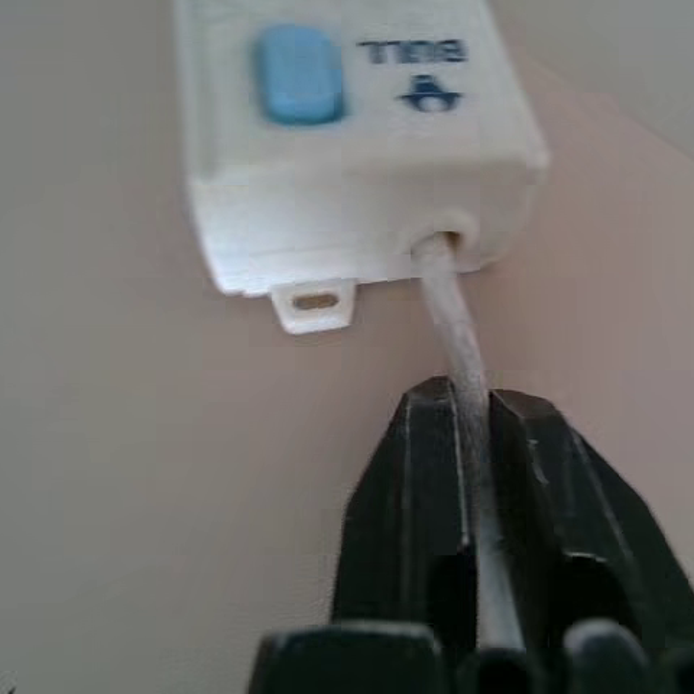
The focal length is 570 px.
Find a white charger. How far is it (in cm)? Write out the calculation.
Position in the image: (354, 129)
Edge pixels: (185, 169), (546, 148)
Size in the image = sqrt((546 - 185)^2 + (169 - 148)^2) = 362 px
Physical size: about 6.5 cm
Depth = focal length * physical size / size in the image = 570 * 6.5 / 362 = 10.2 cm
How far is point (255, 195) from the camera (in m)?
0.095
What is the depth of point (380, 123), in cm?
9.8
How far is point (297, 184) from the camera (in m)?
0.095
